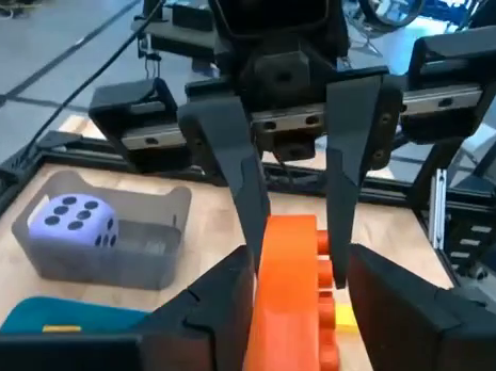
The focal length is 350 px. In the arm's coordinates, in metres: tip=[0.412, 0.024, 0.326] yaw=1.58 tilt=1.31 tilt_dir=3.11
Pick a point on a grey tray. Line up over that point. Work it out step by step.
Grey tray: pixel (153, 261)
Spot straight below the gripper: (296, 259)
Gap right in the picture ≈ -0.107 m
Gap up in the picture ≈ 0.218 m
Picture right, in the arm's axes = (cos(yaw), sin(yaw)) = (cos(1.58), sin(1.58)) = (-0.009, 1.000)
Picture up, in the arm's axes = (-sin(yaw), cos(yaw)) = (-1.000, -0.009)
Move = gap right * picture right + gap up * picture up = -0.107 * (-0.009, 1.000) + 0.218 * (-1.000, -0.009) = (-0.217, -0.109) m
New position = tip + move = (0.412, 0.024) + (-0.217, -0.109) = (0.195, -0.085) m
Distance to move = sqrt((-0.217)^2 + (-0.109)^2) = 0.243 m
Lined up already (within 0.02 m)? 0.243 >= 0.02, so no
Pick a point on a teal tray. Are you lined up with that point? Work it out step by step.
Teal tray: pixel (40, 313)
Spot straight below the gripper: (296, 259)
Gap right in the picture ≈ -0.204 m
Gap up in the picture ≈ 0.142 m (measured parallel to the ground, though from here the point appears below the landing spot)
Picture right, in the arm's axes = (cos(yaw), sin(yaw)) = (cos(1.58), sin(1.58)) = (-0.009, 1.000)
Picture up, in the arm's axes = (-sin(yaw), cos(yaw)) = (-1.000, -0.009)
Move = gap right * picture right + gap up * picture up = -0.204 * (-0.009, 1.000) + 0.142 * (-1.000, -0.009) = (-0.140, -0.205) m
New position = tip + move = (0.412, 0.024) + (-0.140, -0.205) = (0.272, -0.181) m
Distance to move = sqrt((-0.140)^2 + (-0.205)^2) = 0.248 m
Lined up (within 0.02 m)? 0.248 >= 0.02, so no
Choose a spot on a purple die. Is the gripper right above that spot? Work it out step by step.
Purple die: pixel (72, 218)
Spot straight below the gripper: (296, 259)
Gap right in the picture ≈ -0.214 m
Gap up in the picture ≈ 0.248 m
Picture right, in the arm's axes = (cos(yaw), sin(yaw)) = (cos(1.58), sin(1.58)) = (-0.009, 1.000)
Picture up, in the arm's axes = (-sin(yaw), cos(yaw)) = (-1.000, -0.009)
Move = gap right * picture right + gap up * picture up = -0.214 * (-0.009, 1.000) + 0.248 * (-1.000, -0.009) = (-0.246, -0.216) m
New position = tip + move = (0.412, 0.024) + (-0.246, -0.216) = (0.166, -0.192) m
Distance to move = sqrt((-0.246)^2 + (-0.216)^2) = 0.327 m
Lined up (within 0.02 m)? 0.327 >= 0.02, so no
